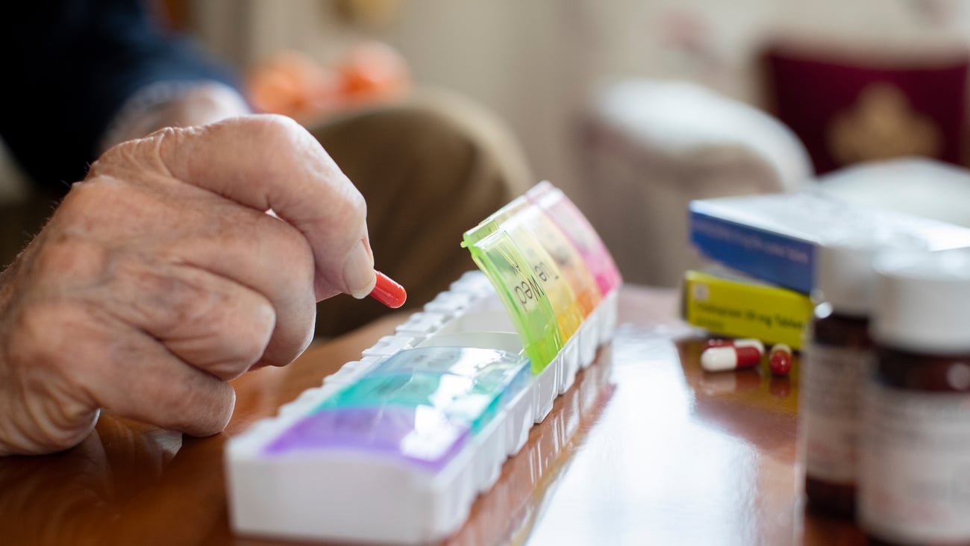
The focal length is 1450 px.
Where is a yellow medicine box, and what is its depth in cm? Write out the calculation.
Pixel: (744, 307)
Opposite edges: (681, 293), (807, 322)
Size in pixels = √((807 - 681)² + (322 - 293)²) = 129 px
Real size ≈ 5.2 cm
Distance = focal length × real size / size in pixels = 1450 × 5.2 / 129 = 58.4 cm
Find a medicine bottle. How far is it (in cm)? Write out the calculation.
Pixel: (835, 372)
Opposite edges: (824, 512), (845, 239)
Size in pixels = √((845 - 824)² + (512 - 239)²) = 274 px
Real size ≈ 7.8 cm
Distance = focal length × real size / size in pixels = 1450 × 7.8 / 274 = 41.3 cm
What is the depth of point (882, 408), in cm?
39.1
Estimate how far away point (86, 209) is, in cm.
44.8
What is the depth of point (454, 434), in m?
0.408
